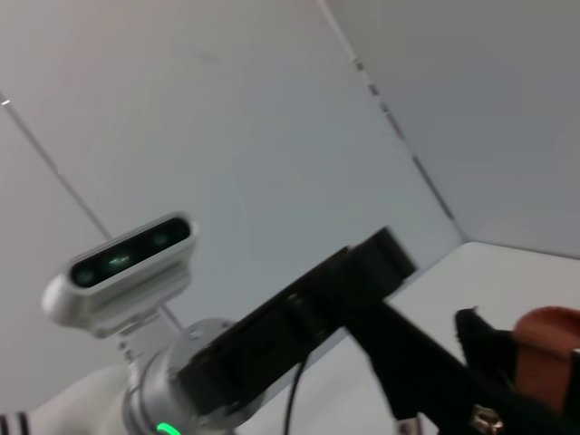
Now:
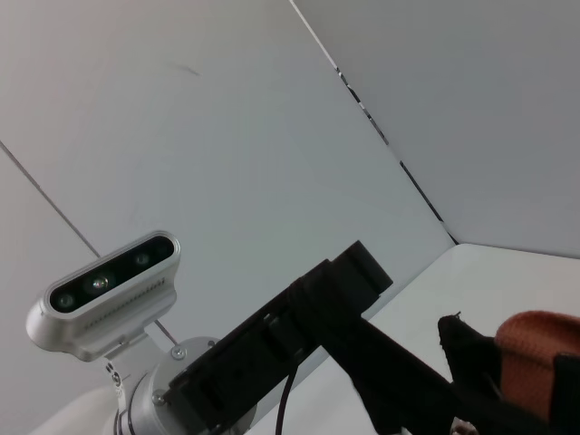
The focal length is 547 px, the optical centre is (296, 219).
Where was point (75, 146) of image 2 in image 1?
[92, 128]
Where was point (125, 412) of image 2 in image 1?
[136, 390]
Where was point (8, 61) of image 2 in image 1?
[29, 41]
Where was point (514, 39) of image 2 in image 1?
[536, 37]
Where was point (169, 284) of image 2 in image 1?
[185, 265]
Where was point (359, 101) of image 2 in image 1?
[376, 95]
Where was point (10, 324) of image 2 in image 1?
[21, 302]
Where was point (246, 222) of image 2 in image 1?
[258, 211]
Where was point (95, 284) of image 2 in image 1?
[113, 262]
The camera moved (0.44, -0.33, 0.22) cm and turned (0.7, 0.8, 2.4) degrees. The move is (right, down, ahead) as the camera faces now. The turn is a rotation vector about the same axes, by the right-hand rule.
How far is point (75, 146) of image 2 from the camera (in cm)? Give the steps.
In image 1: (92, 128)
Lens distortion: small
Corrected for the turn = (92, 128) rotated by (-0.7, -0.8, -2.4) degrees = (80, 143)
Disparity in x = 80 - 75 = 5 px, too small to triangulate
Estimated depth ≈ 66.7 cm
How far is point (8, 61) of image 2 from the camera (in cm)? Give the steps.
In image 1: (29, 41)
Lens distortion: small
Corrected for the turn = (29, 41) rotated by (-0.7, -0.8, -2.4) degrees = (13, 59)
Disparity in x = 13 - 8 = 5 px, too small to triangulate
Estimated depth ≈ 64.2 cm
